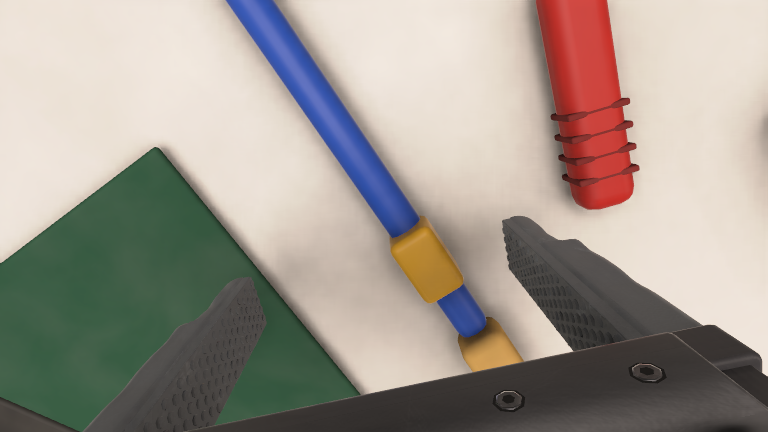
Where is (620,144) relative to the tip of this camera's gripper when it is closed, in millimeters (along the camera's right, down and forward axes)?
(105, -56, 0)

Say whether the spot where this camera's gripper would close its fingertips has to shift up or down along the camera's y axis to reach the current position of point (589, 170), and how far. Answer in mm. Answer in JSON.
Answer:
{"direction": "up", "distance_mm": 45}

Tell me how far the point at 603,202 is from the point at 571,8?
0.084 m

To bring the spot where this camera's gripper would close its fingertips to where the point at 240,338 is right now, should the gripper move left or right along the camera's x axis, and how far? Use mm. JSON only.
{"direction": "left", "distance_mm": 53}

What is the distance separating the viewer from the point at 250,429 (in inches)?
2.78

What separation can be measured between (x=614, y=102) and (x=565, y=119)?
0.021m

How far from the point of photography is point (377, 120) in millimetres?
200

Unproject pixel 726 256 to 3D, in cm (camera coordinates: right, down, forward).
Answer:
(17.9, 2.1, 21.9)

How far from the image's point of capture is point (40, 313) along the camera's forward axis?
21.7 centimetres

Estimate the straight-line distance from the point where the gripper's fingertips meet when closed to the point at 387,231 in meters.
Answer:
0.026

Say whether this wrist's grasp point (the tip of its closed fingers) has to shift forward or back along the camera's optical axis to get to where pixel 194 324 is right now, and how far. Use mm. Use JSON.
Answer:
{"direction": "back", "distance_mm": 40}

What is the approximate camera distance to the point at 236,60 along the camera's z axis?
192mm

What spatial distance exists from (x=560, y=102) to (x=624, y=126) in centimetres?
2.9

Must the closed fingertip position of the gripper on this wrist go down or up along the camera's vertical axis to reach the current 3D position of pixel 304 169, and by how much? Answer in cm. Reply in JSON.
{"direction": "up", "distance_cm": 4.8}

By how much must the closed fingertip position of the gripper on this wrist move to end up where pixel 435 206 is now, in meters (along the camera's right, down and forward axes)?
(0.027, -0.030, 0.027)

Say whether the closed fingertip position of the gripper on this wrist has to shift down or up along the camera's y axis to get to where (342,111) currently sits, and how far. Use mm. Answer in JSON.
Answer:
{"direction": "up", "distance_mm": 71}

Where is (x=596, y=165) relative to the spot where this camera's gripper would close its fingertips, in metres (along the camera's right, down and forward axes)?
(0.096, -0.047, 0.002)

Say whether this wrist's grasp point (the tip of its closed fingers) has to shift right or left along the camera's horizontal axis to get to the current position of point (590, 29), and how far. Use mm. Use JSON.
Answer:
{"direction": "right", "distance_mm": 86}

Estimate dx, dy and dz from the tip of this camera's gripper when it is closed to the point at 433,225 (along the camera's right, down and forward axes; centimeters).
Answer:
(2.7, -2.0, 2.9)

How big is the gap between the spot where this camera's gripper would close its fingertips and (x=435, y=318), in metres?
0.060
